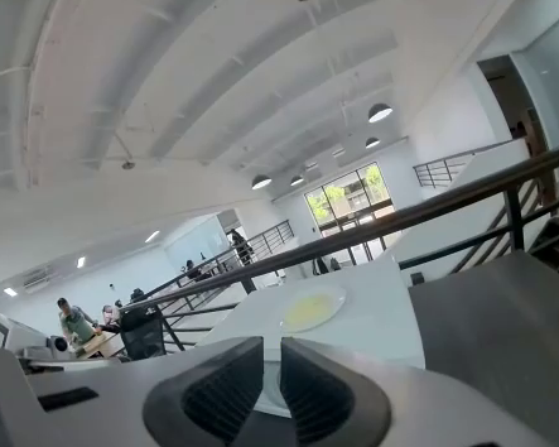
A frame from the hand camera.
Between point <282, 106> and point <362, 275>, which is further from where the shot was taken? Point <282, 106>.
What depth does the camera see point <213, 80> at? [metres] Roughly is fine. Around 2.8m.
Please tell me the depth of point <255, 107> as seen from the camera. [metres] Roughly is fine. Around 3.9m.
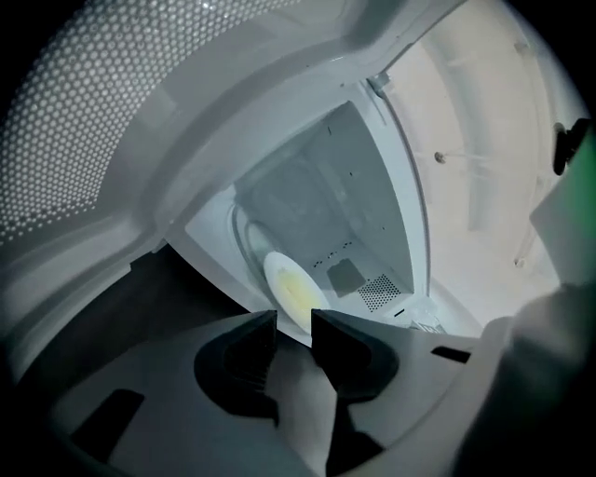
Between point <421, 315> and point <223, 269>, which is further from where the shot was taken? Point <421, 315>.
What depth does the camera see point <287, 230> at? [metres] Roughly is fine. Around 0.4m.
Please tell me the depth of point <305, 212> as seen from the camera. [metres] Roughly is fine. Around 0.4m.
